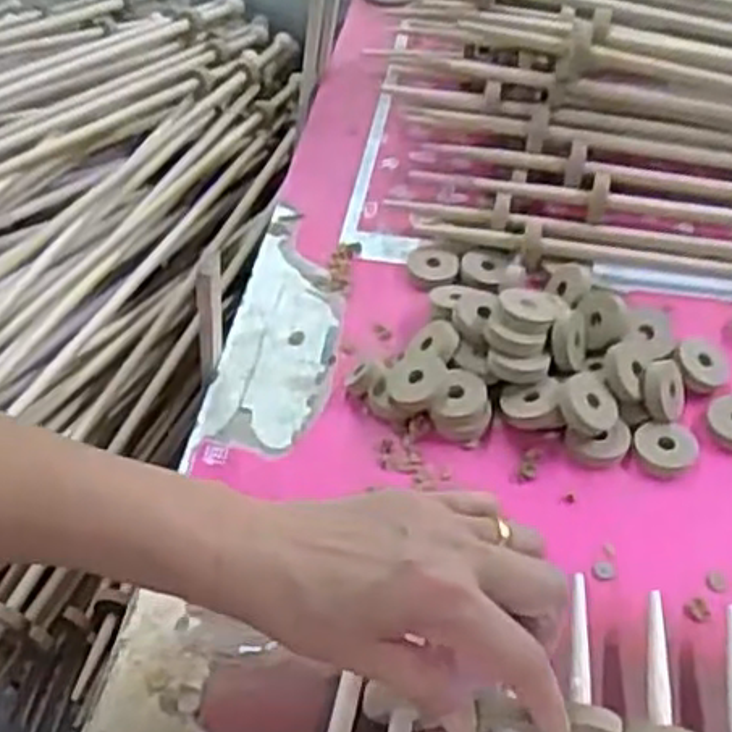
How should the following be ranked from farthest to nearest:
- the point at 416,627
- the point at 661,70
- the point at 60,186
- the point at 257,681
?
the point at 60,186
the point at 661,70
the point at 257,681
the point at 416,627

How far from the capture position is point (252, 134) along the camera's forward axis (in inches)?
36.28

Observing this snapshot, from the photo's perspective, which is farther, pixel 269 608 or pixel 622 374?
pixel 622 374

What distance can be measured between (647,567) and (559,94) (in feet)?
1.086

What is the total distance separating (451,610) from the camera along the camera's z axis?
0.358 metres

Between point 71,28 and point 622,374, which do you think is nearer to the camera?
point 622,374

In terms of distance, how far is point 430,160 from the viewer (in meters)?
0.724

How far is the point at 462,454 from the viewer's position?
544 mm

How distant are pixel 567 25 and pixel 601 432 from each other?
30.2 cm

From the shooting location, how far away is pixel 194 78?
0.901 metres

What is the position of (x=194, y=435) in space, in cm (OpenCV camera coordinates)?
(-10.0, 4.1, 55.8)

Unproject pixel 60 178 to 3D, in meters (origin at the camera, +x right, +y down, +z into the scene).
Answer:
(-0.264, -0.161, 0.838)

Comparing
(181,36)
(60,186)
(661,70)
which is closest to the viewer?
(661,70)

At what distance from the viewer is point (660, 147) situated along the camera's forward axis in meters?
0.676

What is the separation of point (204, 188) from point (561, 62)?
36.9cm

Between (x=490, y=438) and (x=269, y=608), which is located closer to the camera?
(x=269, y=608)

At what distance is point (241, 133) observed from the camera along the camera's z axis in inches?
36.16

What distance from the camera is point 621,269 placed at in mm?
642

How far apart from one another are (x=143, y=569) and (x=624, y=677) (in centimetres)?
23.6

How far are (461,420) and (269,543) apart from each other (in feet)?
0.662

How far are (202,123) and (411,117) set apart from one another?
0.822 ft

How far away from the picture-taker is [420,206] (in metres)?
0.689

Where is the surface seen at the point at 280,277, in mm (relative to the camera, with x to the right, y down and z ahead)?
(-57, -58, 639)
